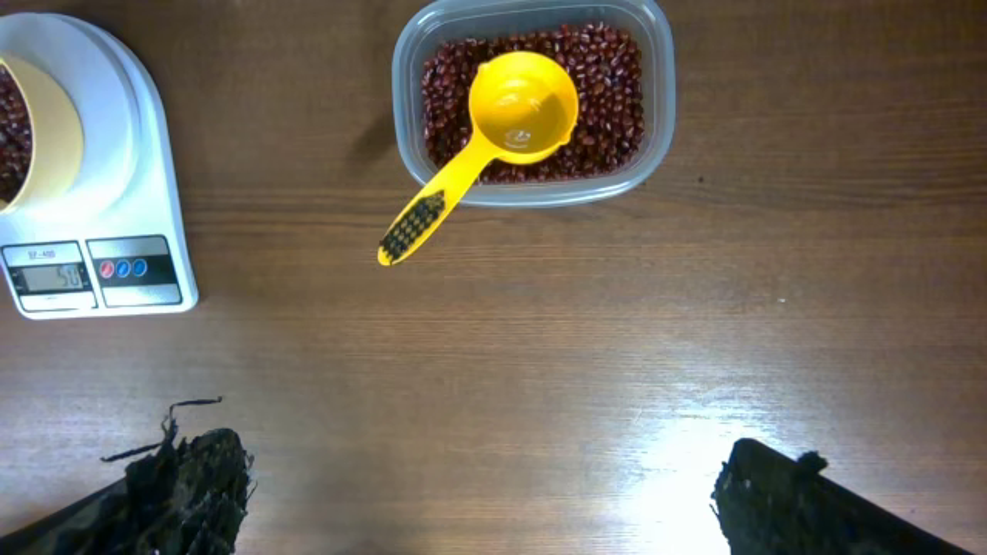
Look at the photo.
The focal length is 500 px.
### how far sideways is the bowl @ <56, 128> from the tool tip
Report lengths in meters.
Around 0.284 m left.

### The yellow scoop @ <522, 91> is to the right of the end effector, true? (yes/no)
Yes.

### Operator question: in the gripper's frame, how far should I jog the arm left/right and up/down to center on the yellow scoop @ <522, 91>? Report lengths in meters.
You'd move 0.018 m right and 0.047 m up.

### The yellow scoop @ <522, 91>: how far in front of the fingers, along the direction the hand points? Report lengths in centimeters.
I'd say 25.1 cm.

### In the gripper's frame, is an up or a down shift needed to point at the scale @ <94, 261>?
It's down in the gripper's frame.

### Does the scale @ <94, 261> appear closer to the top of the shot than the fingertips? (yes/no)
Yes.

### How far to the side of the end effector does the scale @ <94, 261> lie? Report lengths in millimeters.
Around 310 mm left.

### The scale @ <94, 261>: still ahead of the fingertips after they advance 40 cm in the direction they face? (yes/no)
No.

